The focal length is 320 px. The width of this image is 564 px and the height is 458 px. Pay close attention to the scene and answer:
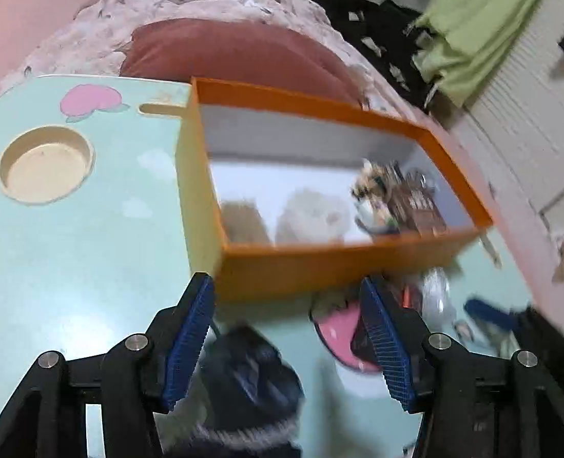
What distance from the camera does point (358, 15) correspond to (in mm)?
1070

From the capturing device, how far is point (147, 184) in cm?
17.7

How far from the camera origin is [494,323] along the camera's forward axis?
239mm

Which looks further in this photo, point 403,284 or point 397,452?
point 403,284

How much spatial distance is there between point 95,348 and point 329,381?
0.388ft

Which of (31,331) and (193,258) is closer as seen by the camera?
(31,331)

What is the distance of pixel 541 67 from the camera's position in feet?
2.23

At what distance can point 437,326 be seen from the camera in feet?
0.70

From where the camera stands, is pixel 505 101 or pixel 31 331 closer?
pixel 31 331

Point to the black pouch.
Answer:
(249, 400)

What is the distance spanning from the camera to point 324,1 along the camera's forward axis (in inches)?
39.36

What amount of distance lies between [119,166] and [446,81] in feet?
3.62

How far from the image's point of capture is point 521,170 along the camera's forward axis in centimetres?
79.8

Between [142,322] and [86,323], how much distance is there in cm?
2.7

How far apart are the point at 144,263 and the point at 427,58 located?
1168 millimetres

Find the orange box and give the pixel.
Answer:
(338,262)

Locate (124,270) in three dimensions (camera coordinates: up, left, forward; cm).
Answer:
(-2.2, 7.8, 14.4)

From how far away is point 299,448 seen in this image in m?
0.13

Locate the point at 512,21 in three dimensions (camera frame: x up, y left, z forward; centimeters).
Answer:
(68.4, -80.0, 69.4)
